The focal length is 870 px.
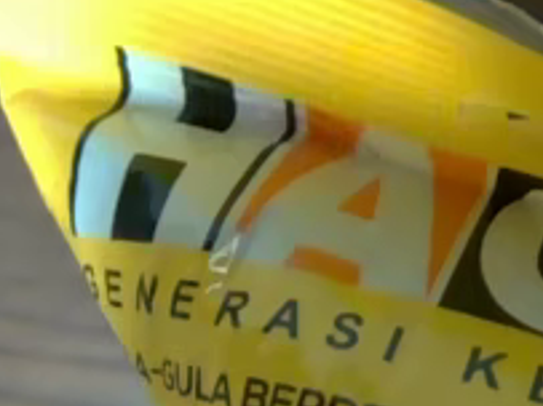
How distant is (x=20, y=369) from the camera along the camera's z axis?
18.5 cm

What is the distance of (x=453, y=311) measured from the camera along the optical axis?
7.3 cm

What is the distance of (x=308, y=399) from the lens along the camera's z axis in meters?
0.072

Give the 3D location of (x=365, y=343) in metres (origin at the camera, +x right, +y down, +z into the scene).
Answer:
(0.008, 0.012, 0.073)

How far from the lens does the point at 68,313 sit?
0.591 feet

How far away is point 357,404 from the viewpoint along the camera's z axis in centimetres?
7.0

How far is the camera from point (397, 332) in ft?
0.240

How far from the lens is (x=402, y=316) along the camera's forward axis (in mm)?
74

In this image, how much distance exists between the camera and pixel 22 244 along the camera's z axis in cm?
18.1

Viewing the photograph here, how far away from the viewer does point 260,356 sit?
0.075 metres
